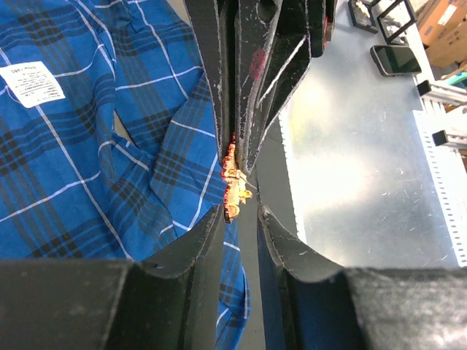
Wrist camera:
<question>With columns numbered from the right edge, is the column shift that would bring the shirt at column 109, row 145 to the centre positive or negative?</question>
<answer>negative</answer>
<question>The shirt at column 109, row 145 never gets reached by a sideways scan starting at the image centre if the scan goes which way, left or right?</question>
<answer>right</answer>
